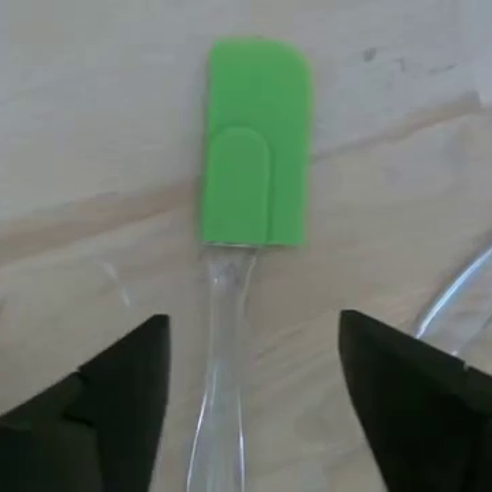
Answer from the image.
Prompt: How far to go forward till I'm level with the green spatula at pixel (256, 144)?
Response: ~0.045 m.

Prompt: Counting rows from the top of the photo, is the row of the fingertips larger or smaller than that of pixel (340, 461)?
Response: Smaller.

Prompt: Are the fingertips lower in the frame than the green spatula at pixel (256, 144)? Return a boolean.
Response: True.

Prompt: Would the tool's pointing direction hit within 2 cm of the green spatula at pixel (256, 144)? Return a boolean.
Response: False

